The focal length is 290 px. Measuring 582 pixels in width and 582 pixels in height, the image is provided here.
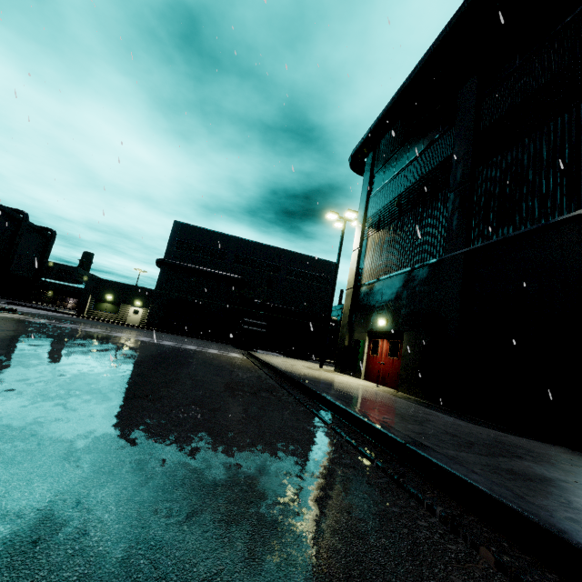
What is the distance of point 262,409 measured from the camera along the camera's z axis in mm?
5191

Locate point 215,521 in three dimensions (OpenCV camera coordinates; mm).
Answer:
(-488, 1483, 1872)

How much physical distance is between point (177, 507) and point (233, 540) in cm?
46

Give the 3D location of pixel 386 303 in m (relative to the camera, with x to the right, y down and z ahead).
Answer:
(4.45, 0.57, 13.50)

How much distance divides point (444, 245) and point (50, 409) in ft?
37.7

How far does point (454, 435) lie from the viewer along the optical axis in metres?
4.78

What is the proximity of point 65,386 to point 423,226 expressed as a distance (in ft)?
41.0

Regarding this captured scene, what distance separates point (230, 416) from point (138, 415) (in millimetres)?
1287

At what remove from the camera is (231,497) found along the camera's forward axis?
218cm

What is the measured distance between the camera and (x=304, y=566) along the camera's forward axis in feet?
5.36

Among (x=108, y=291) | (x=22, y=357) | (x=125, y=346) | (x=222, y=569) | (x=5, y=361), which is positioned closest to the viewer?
(x=222, y=569)

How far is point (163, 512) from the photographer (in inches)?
73.4

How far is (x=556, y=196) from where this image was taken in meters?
7.16

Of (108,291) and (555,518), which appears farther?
(108,291)

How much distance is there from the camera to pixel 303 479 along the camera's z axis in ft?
8.90

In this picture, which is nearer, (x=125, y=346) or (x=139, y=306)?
(x=125, y=346)

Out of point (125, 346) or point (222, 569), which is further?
point (125, 346)

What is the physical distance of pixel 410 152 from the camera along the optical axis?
14766 mm

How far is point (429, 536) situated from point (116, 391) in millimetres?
4469

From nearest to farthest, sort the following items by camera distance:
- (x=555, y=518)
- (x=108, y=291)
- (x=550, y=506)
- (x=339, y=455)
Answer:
(x=555, y=518) → (x=550, y=506) → (x=339, y=455) → (x=108, y=291)

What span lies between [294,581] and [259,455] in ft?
5.39

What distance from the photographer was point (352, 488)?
272cm

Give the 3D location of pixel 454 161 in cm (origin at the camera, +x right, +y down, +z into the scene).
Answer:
(607, -482, 1082)
